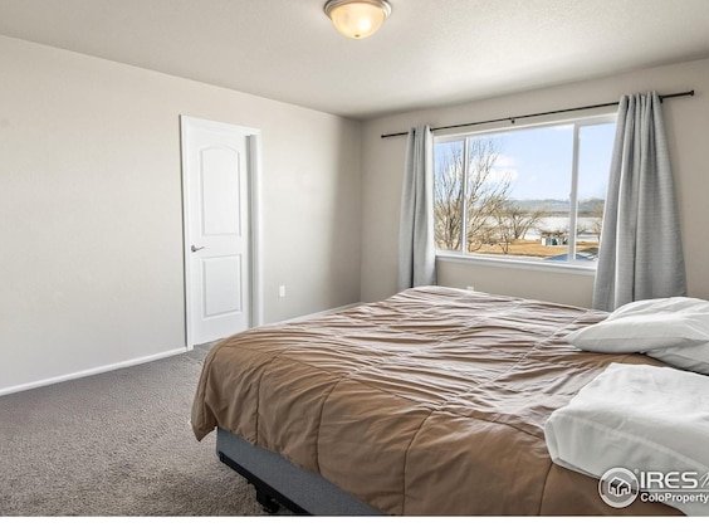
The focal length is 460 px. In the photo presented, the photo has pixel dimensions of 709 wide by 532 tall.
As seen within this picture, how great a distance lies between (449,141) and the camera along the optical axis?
16.2 feet

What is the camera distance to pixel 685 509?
37.8 inches

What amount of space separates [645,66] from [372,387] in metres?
3.50

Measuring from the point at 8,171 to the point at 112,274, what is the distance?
3.15 ft

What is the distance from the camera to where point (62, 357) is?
332 cm

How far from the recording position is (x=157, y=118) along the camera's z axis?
12.1 ft

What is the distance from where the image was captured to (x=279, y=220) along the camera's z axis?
15.7 feet

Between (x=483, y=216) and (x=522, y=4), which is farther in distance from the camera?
(x=483, y=216)

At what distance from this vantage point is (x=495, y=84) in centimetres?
399

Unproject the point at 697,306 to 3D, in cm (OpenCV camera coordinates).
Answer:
(146, 17, 198)

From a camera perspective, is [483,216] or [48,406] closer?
[48,406]

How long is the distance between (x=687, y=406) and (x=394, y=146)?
4.46m

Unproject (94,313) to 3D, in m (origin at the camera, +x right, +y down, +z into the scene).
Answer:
(-1.96, 0.36, 3.46)

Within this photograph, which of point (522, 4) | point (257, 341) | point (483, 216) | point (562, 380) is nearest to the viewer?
point (562, 380)

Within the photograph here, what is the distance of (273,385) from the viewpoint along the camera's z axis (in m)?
1.74

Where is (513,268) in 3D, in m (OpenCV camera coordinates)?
(1.54, 0.02, 4.48)

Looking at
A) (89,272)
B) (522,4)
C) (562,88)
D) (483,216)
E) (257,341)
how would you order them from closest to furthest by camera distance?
(257,341) → (522,4) → (89,272) → (562,88) → (483,216)

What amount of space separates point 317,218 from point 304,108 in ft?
3.85

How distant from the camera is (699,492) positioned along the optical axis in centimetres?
95

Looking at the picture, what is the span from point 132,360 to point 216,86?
2442 mm

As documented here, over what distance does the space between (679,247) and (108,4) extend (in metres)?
4.11

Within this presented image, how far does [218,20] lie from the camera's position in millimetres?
2673

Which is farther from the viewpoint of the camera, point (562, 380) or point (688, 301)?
point (688, 301)
